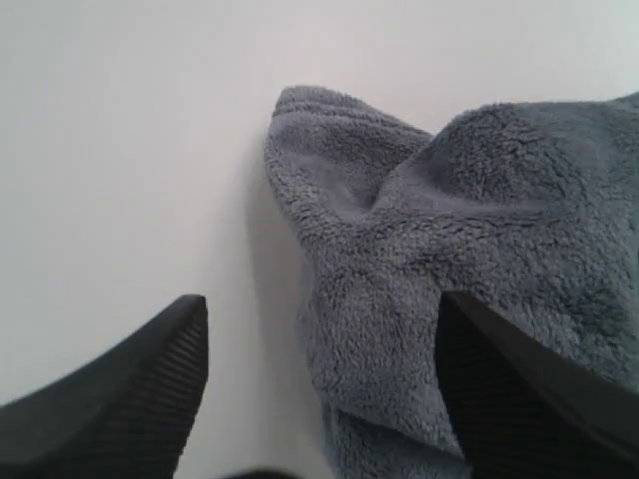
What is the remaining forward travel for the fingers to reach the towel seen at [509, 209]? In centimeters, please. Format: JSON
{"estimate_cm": 4.2}
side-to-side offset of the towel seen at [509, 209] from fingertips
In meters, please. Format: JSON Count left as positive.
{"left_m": -0.057}
